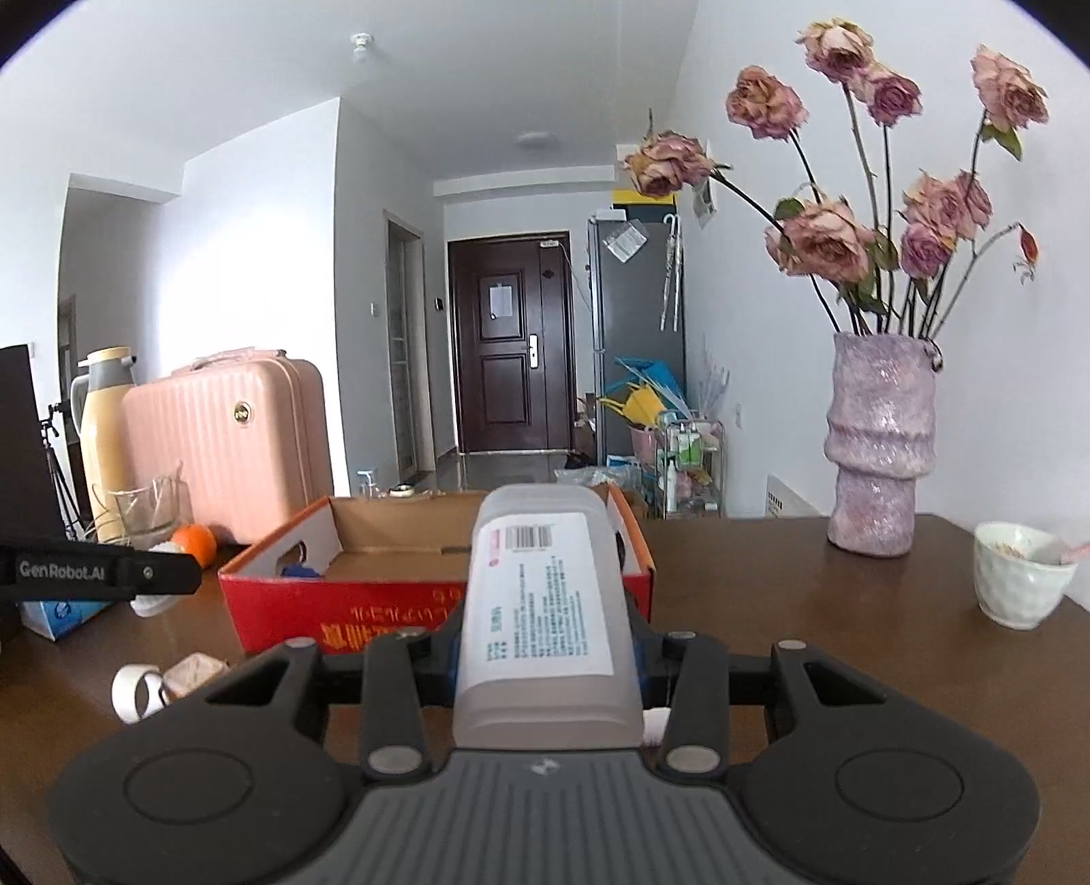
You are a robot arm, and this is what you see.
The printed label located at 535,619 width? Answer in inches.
Roughly 1.1 in.

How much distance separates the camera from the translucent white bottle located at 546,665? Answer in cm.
Roughly 9.0 cm.

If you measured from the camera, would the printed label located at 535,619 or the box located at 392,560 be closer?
The printed label.

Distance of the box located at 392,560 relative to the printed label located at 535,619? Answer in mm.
Roughly 468 mm.

